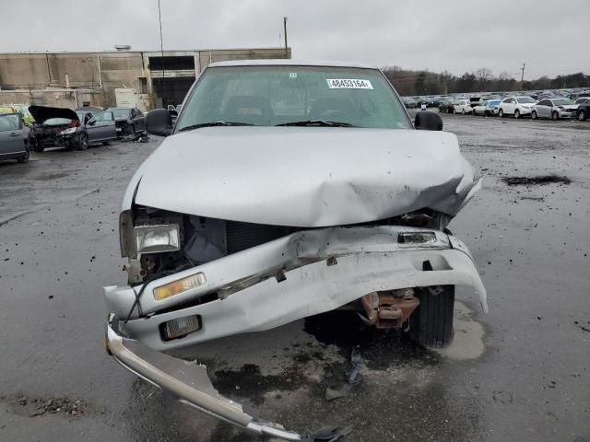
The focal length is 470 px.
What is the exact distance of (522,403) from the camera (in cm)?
267

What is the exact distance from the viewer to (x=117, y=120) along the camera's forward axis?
2256 cm

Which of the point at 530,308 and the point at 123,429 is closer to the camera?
the point at 123,429

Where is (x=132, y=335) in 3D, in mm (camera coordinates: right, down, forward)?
(-858, 605, 2459)

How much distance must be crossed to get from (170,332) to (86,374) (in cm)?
101

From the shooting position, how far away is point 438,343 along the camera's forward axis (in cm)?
321

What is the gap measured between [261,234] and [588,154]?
1373cm

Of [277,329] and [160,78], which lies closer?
[277,329]

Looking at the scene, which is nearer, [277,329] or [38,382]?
[38,382]

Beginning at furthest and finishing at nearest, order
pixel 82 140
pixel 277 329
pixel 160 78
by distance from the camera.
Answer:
pixel 160 78 → pixel 82 140 → pixel 277 329

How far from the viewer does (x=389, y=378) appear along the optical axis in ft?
9.59

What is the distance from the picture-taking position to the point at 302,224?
2348mm

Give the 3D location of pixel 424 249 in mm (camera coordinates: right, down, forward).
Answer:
(727, 158, 2617)

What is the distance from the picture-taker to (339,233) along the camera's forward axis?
2607 mm

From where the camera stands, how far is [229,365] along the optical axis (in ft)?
10.2

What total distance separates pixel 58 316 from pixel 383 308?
9.20 feet

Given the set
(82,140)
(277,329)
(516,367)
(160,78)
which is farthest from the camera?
(160,78)

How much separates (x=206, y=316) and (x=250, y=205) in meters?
0.62

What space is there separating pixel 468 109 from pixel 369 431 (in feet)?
144

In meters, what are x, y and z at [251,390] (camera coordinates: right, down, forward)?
(-0.27, 1.03, 2.82)

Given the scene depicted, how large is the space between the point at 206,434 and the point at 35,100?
47024 mm

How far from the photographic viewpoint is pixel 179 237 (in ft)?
8.48

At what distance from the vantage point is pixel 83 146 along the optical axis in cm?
1880
